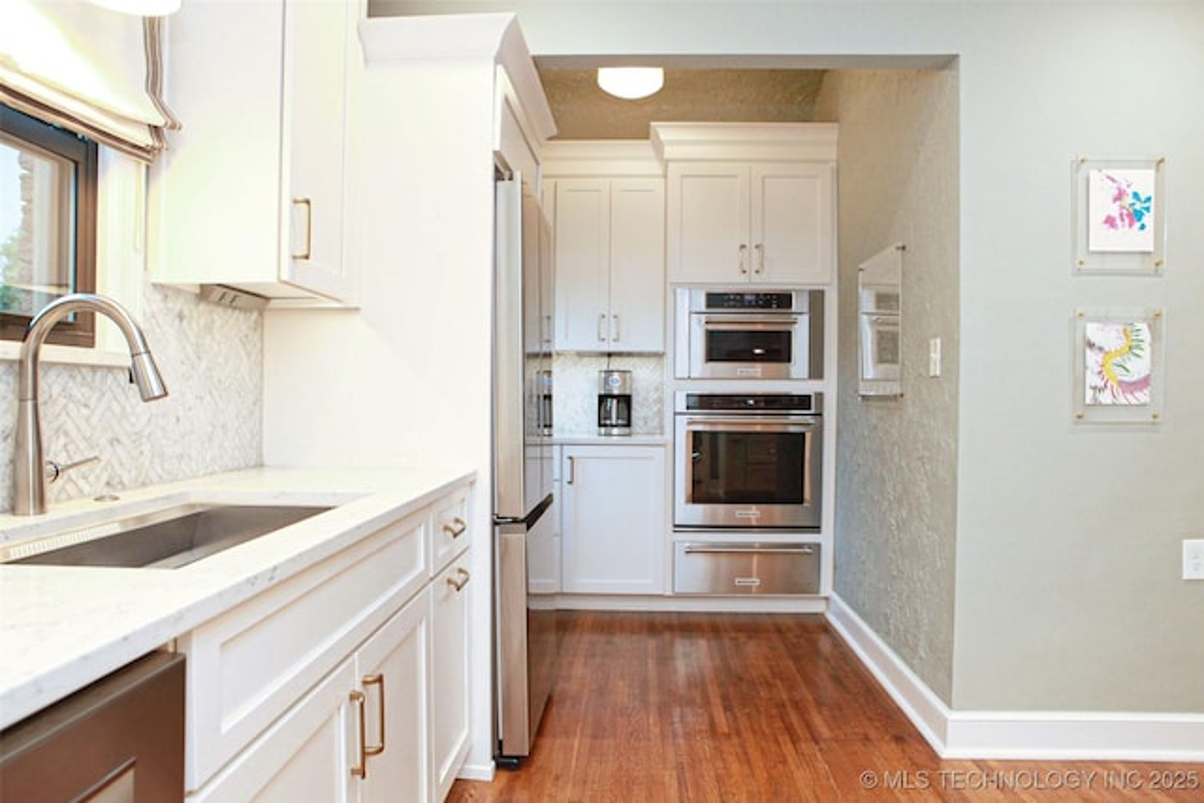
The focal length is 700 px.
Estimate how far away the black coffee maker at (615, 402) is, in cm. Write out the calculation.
Edge pixels: (615, 369), (615, 435)
Actual span ≈ 35.5 cm
Span in pixels = 435 − 369 = 66 px
Depth = focal length × actual span ÷ span in pixels = 700 × 35.5 ÷ 66 = 376.5 cm
